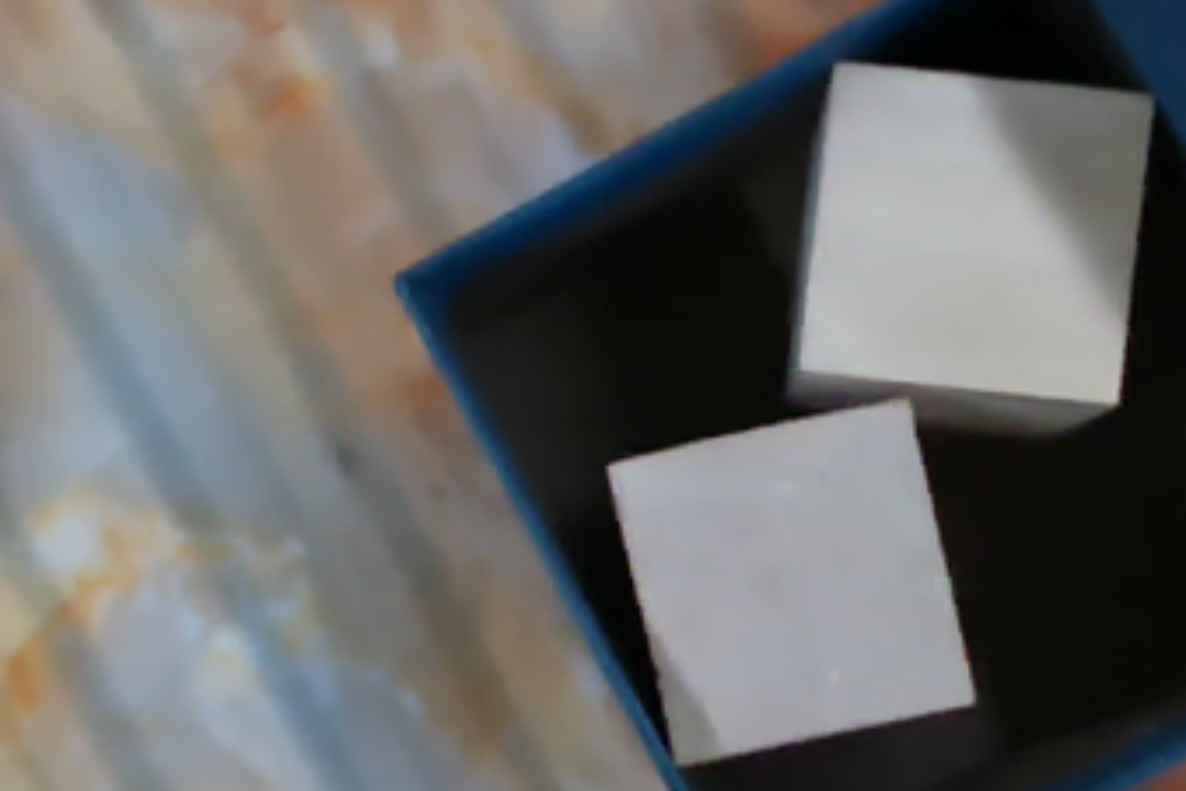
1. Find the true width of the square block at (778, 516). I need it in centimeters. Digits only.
5.7
